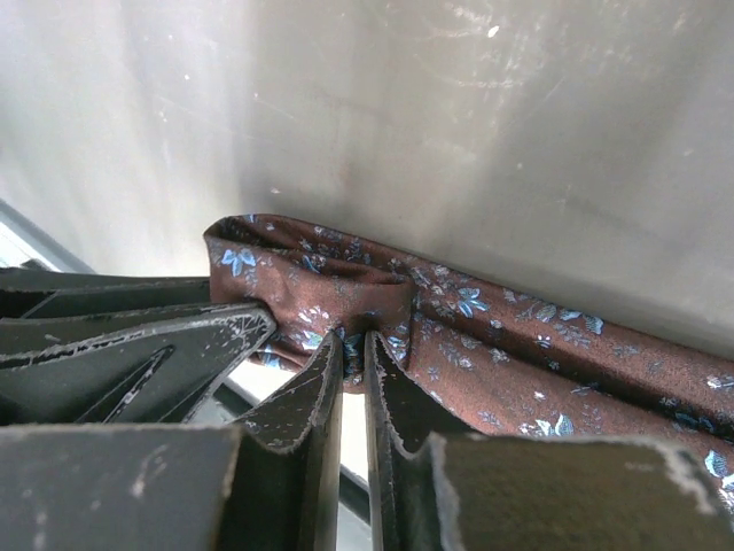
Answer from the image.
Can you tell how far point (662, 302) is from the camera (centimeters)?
10.5
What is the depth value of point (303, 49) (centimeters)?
12.7
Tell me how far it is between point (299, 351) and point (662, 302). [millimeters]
112
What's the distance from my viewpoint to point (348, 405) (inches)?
8.2
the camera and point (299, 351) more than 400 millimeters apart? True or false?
false
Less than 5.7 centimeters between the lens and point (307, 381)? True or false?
false
